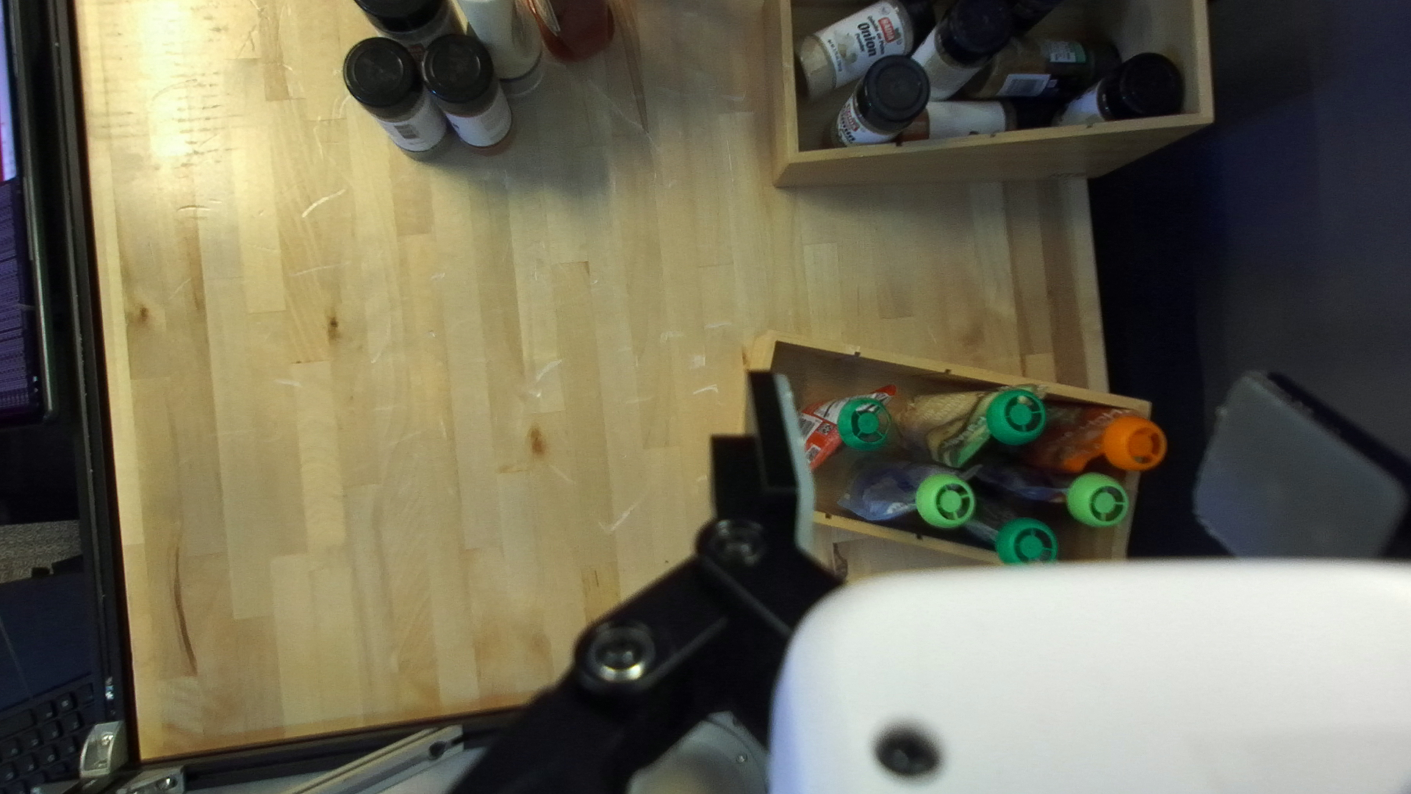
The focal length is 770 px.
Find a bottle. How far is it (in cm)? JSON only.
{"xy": [379, 73], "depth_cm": 47.8}
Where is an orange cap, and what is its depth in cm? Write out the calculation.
Position in the image: (1134, 440)
Edges: (1134, 415), (1134, 470)
Apparent size = 470 - 415 = 55 px
Physical size ≈ 3.2 cm
Distance = focal length * physical size / apparent size = 770 * 3.2 / 55 = 44.8 cm
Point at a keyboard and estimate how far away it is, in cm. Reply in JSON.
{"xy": [46, 726], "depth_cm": 55.7}
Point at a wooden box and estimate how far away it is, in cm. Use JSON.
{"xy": [1016, 150], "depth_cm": 54.2}
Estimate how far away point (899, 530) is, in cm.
56.9
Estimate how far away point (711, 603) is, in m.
0.111
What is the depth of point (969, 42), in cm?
50.0
